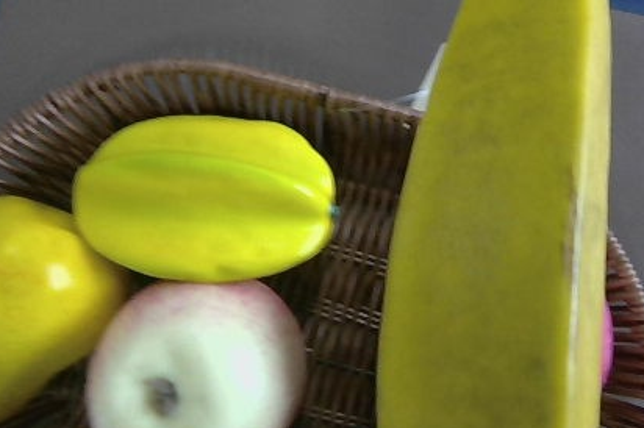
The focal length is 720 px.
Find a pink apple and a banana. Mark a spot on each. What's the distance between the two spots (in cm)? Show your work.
Pink apple: at (197, 366), depth: about 25.4 cm
Banana: at (490, 350), depth: about 12.2 cm
Offset across the image: about 10.2 cm
Depth offset = 25.4 - 12.2 = 13.2 cm
Total distance = sqrt(offset across the image^2 + depth offset^2) = sqrt(10.2^2 + 13.2^2) = 16.7 cm
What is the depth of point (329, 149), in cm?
32.2
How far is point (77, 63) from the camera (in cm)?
35.5
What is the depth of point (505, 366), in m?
0.120
